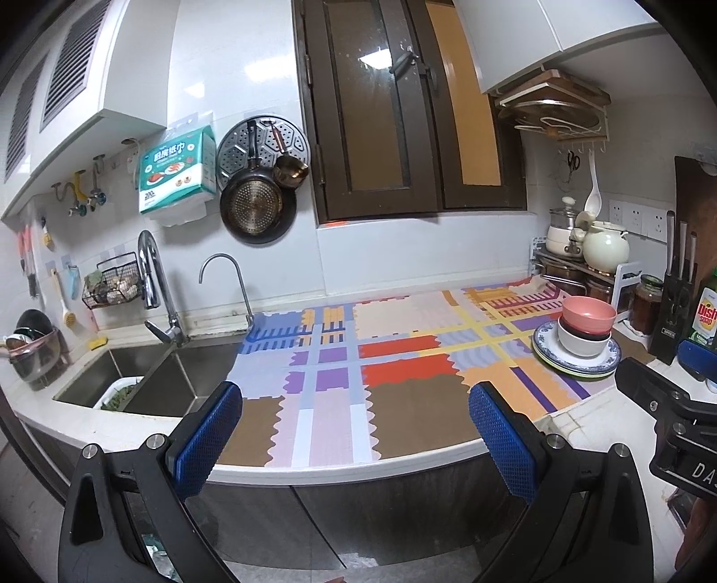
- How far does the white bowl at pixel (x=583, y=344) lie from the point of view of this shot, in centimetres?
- The white bowl at pixel (x=583, y=344) appears at a camera distance of 37.5 centimetres.
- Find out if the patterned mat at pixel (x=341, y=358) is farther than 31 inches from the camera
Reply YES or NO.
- NO
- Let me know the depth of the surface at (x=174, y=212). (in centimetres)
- The z-distance from the camera to the surface at (x=174, y=212) is 60.6 centimetres.
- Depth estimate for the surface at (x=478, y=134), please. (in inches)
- Along the camera's viewing axis, the surface at (x=478, y=134) is 29.2 inches out.
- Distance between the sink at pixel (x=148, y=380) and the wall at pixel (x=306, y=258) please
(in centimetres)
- The sink at pixel (x=148, y=380) and the wall at pixel (x=306, y=258) sit about 58.0 centimetres from each other.
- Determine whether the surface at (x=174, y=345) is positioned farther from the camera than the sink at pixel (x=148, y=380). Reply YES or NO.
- YES
